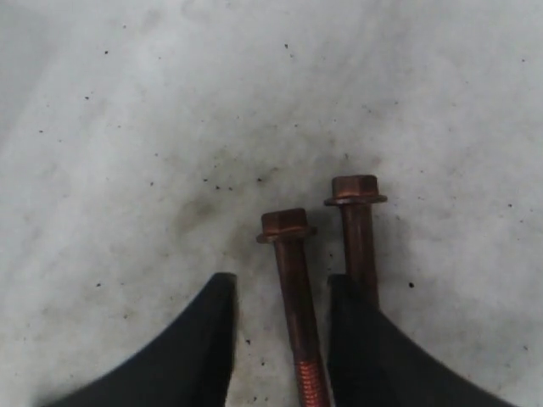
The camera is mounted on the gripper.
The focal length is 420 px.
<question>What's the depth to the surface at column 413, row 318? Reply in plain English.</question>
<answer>It's roughly 5.6 inches from the lens.</answer>
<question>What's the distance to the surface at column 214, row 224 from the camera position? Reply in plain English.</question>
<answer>The camera is 5.9 inches from the surface at column 214, row 224.</answer>
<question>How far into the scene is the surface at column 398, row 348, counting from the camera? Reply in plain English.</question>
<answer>Around 3.1 inches.</answer>
